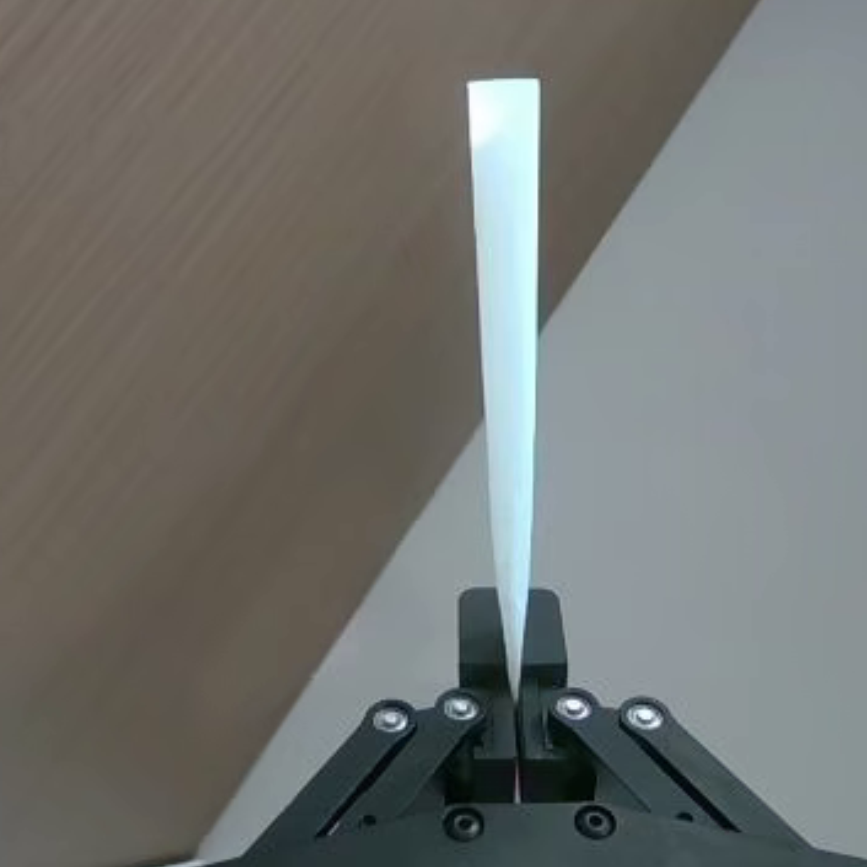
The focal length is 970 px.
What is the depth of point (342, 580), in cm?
72.9
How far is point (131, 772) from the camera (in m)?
0.608
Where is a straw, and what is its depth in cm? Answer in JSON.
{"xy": [512, 379], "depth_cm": 14.9}
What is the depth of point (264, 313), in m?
0.478
